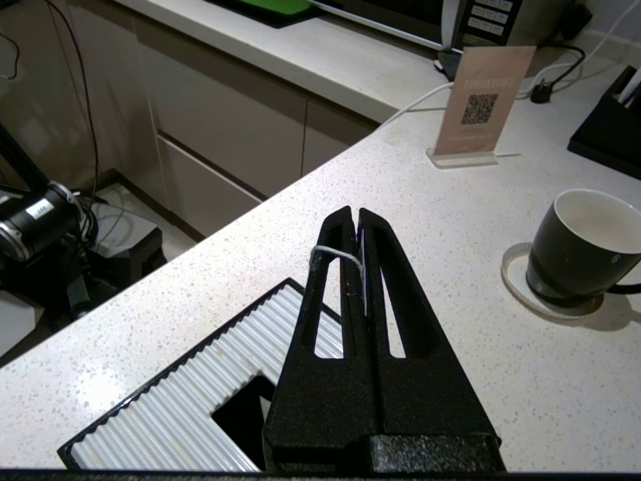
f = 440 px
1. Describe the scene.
A black gripper reaches over a pale speckled countertop with a dark cup on a saucer, a small sign with a printed code, and a ridged white panel with a black border. Behind are light-coloured cabinets and part of an appliance, with cables and black equipment on the left.
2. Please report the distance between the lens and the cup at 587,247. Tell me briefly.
I'd estimate 38.0 centimetres.
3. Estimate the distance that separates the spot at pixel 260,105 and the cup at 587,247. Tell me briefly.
That's roughly 76.1 centimetres.
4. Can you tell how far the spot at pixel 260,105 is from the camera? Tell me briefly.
I'd say 97.3 centimetres.
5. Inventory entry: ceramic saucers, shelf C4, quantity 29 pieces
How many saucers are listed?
29 pieces
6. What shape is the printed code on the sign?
Square
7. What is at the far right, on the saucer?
A dark cup
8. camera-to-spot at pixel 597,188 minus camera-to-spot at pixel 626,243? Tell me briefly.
About 20.2 centimetres further away.
